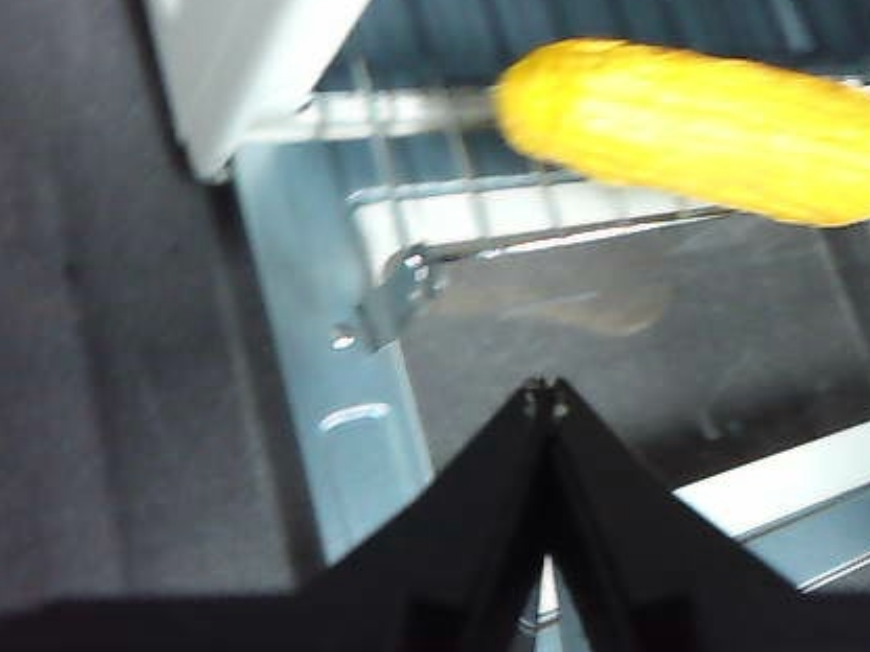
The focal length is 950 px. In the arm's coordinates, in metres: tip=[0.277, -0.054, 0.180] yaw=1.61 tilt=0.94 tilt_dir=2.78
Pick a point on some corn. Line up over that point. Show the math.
Corn: at (705, 132)
Going straight down, the gripper lands at: (256, 590)
Error right in the picture ≈ 0.085 m
Error up in the picture ≈ 0.112 m
Picture right, in the arm's axes = (cos(yaw), sin(yaw)) = (cos(1.61), sin(1.61)) = (-0.039, 0.999)
Picture up, in the arm's axes = (-sin(yaw), cos(yaw)) = (-0.999, -0.039)
Move = error right × picture right + error up × picture up = 0.085 × (-0.039, 0.999) + 0.112 × (-0.999, -0.039) = (-0.115, 0.081) m
Goal = tip + move = (0.277, -0.054) + (-0.115, 0.081) = (0.162, 0.027) m
Length of the move = √((-0.115)² + 0.081²) = 0.141 m
Lined up before the move (within 0.02 m)? 0.141 ≥ 0.02, so no
